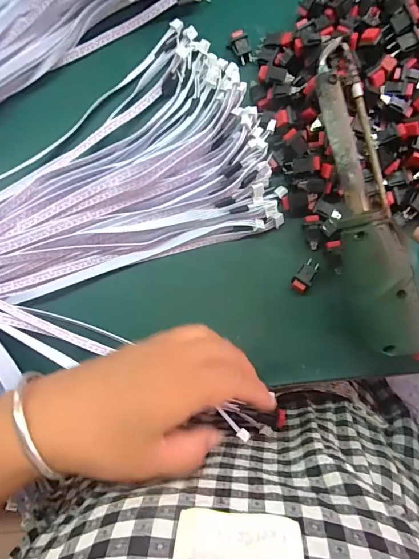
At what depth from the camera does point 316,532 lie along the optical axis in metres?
0.184

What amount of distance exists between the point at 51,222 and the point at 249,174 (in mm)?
151

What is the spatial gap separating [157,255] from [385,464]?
22.8 cm

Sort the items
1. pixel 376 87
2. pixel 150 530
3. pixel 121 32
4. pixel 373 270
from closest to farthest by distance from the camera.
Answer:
pixel 150 530 < pixel 373 270 < pixel 376 87 < pixel 121 32

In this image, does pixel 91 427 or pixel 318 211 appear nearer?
pixel 91 427

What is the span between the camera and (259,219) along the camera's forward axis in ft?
0.972

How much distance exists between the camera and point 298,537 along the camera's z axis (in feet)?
0.593

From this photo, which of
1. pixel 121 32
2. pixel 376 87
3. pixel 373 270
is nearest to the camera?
pixel 373 270

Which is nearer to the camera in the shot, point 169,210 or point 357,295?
point 357,295

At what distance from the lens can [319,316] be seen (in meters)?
0.295

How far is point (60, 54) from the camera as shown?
33.4 cm

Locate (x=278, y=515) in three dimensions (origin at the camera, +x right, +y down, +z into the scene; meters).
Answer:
(0.034, 0.116, 0.192)

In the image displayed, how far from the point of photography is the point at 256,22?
0.330m

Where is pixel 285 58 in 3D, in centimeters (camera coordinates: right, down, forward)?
(5.9, -17.2, 30.4)

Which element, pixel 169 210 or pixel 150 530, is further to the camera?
pixel 169 210

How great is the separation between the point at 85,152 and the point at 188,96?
3.68 inches

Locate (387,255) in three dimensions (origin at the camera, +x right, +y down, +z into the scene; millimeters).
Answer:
(102, -14, 223)

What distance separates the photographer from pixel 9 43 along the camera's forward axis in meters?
0.326

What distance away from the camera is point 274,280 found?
30.1 centimetres

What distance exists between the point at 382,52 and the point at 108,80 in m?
0.218

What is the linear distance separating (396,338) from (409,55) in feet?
0.686

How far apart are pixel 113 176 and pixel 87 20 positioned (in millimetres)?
152

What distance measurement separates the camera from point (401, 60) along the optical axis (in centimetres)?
28.8
